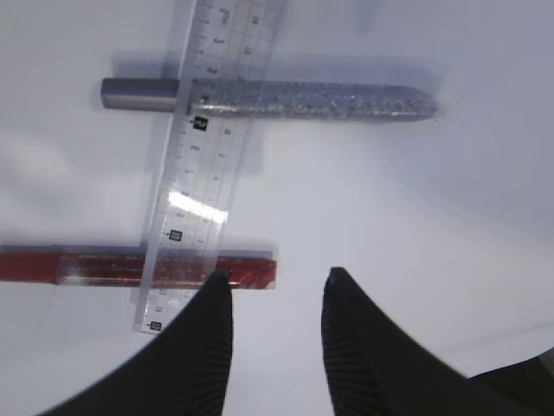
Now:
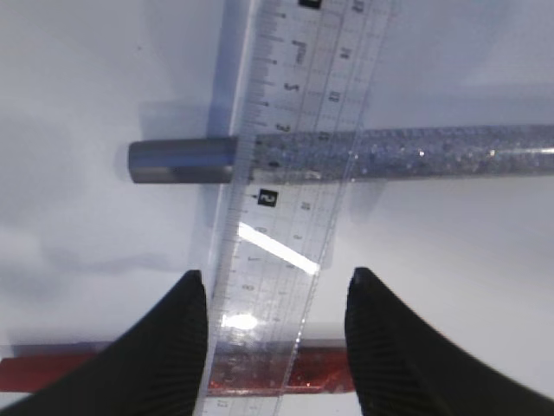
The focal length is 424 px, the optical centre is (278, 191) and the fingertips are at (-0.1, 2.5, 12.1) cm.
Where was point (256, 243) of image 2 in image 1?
[191, 158]
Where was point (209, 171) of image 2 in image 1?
[159, 100]
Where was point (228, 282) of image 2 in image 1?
[170, 189]
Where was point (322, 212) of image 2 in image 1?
[239, 137]
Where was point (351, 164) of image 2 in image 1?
[260, 102]
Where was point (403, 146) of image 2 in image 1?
[297, 92]
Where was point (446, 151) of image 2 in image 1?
[326, 97]
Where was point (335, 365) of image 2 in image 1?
[251, 266]
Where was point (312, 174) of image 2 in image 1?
[232, 107]
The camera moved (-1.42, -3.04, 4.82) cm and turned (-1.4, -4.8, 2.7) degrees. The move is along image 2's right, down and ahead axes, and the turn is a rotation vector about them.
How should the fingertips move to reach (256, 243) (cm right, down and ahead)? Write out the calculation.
Match in image 1: (191, 158)
Lens distortion: small
With the camera's turn undone = (191, 158) rotated by (1.4, 4.8, -2.7) degrees = (226, 151)
Disparity in y = 151 - 243 = -92 px
Pixels from centre = 151 - 191 = -40 px
Depth = (focal length * move down - pixels from centre * move ahead) / disparity = (424 * (-3.04) - (-40) * 4.82) / (-92) = (-1288.96 - (-192.8)) / (-92) = -1096.16 / (-92) = 11.9 cm
Right of the camera = (x - centre x) * depth / focal length = (256 - 278) * 11.9 / 424 = -0.6 cm
Down from the camera = (y - centre y) * depth / focal length = (243 - 191) * 11.9 / 424 = 1.5 cm
From the fingertips = (right, down, depth) - fingertips = (-0.6, 1.5, 11.9) - (-0.1, 2.5, 12.1) = (-0.5, -1.0, -0.2) cm
Is that point where the fingertips would close? maybe
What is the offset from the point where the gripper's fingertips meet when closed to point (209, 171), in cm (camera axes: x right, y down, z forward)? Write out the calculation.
Match in image 1: (159, 100)
Lens distortion: small
With the camera's turn undone = (159, 100) rotated by (1.4, 4.8, -2.7) degrees = (192, 96)
Disparity in y = 96 - 171 = -75 px
Pixels from centre = 96 - 191 = -95 px
Depth = (focal length * move down - pixels from centre * move ahead) / disparity = (424 * (-3.04) - (-95) * 4.82) / (-75) = (-1288.96 - (-457.9)) / (-75) = -831.06 / (-75) = 11.1 cm
Right of the camera = (x - centre x) * depth / focal length = (209 - 278) * 11.1 / 424 = -1.8 cm
Down from the camera = (y - centre y) * depth / focal length = (171 - 191) * 11.1 / 424 = -0.5 cm
From the fingertips = (right, down, depth) - fingertips = (-1.8, -0.5, 11.1) - (-0.1, 2.5, 12.1) = (-1.7, -3.0, -1.0) cm
Is that point where the fingertips would close? no
